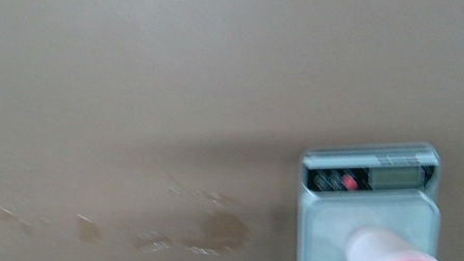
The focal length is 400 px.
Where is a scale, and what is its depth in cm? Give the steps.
Pixel: (379, 189)
Endpoints: (298, 229), (438, 232)
Size in the image = √((438 − 298)² + (232 − 229)²) = 140 px
True size ≈ 15.2 cm
Distance from the camera = focal length × true size / size in the image = 400 × 15.2 / 140 = 43.4 cm
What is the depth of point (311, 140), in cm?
44.6
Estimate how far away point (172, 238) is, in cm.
48.8
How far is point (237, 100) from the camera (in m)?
0.439
